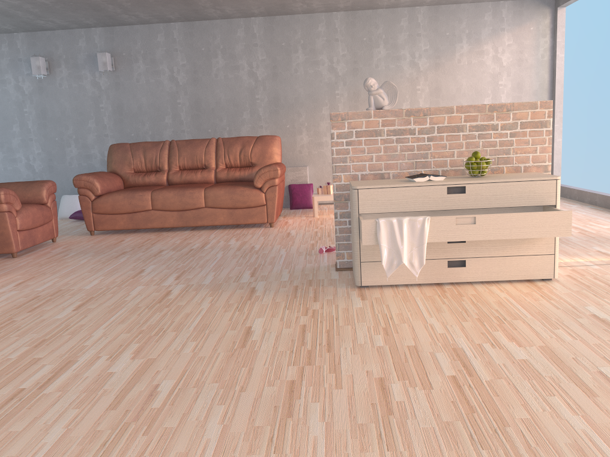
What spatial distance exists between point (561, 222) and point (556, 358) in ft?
3.31

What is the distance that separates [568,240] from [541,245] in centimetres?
133

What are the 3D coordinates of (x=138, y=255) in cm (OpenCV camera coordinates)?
(-140, 23, 450)

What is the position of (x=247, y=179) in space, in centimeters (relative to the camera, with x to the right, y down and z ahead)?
(-66, -56, 605)

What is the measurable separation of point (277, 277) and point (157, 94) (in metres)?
4.50

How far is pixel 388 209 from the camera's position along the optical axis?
3.08m

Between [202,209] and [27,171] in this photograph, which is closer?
[202,209]

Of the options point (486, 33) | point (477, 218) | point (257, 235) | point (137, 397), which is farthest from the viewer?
point (486, 33)

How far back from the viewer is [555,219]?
2.84 meters

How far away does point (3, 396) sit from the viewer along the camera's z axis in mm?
2011

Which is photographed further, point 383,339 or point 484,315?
point 484,315

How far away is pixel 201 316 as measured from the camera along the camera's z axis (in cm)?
282

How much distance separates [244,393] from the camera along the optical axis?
6.35 ft

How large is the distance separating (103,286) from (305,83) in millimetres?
4340

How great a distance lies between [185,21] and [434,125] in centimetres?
467

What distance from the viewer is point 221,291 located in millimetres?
3266

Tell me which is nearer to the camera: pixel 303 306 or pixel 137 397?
pixel 137 397

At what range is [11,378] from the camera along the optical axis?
2.17 meters

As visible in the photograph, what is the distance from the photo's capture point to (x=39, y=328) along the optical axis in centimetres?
277

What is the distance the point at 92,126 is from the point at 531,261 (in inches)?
238

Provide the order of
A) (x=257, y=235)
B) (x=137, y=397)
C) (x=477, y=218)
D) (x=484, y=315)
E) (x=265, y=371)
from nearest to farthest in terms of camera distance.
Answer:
(x=137, y=397) < (x=265, y=371) < (x=484, y=315) < (x=477, y=218) < (x=257, y=235)

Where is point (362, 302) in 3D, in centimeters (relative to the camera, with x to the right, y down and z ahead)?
(31, 41, 291)

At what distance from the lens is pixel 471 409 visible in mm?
1736
